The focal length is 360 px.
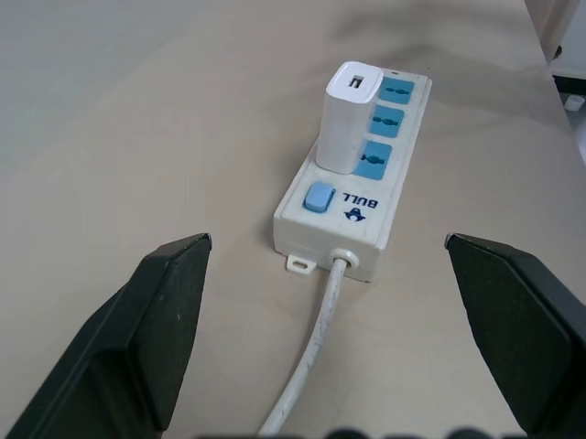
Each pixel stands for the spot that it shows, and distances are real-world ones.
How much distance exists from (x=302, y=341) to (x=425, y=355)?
5.6 centimetres

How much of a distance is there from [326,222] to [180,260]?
0.347ft

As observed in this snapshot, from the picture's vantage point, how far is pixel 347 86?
17.4 cm

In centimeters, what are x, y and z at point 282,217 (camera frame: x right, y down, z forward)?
(-0.5, -0.2, 18.1)

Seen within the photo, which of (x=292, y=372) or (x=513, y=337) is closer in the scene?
(x=513, y=337)

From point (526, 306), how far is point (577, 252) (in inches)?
6.81

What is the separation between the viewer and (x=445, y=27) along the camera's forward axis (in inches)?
14.36

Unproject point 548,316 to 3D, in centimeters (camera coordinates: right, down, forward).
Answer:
(4.5, 1.7, 6.3)

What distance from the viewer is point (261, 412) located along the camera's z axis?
147 mm

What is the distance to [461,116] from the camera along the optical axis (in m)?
0.275

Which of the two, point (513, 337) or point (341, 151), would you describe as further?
point (341, 151)

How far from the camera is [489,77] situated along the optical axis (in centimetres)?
31.0

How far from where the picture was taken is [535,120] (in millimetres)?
274

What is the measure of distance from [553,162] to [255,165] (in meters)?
0.204

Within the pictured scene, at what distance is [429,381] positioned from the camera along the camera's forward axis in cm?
15.7

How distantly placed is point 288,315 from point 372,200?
2.80 inches

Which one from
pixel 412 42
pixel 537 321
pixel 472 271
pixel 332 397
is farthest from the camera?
pixel 412 42

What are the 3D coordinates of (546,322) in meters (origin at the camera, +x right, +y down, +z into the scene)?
(0.045, 0.018, 0.064)

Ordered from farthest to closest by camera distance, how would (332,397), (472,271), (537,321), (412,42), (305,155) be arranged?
1. (412,42)
2. (305,155)
3. (332,397)
4. (472,271)
5. (537,321)

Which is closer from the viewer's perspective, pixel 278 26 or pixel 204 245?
pixel 204 245

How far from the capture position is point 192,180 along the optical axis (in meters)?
0.228

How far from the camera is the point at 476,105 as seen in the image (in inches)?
11.21

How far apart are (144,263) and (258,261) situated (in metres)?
0.119
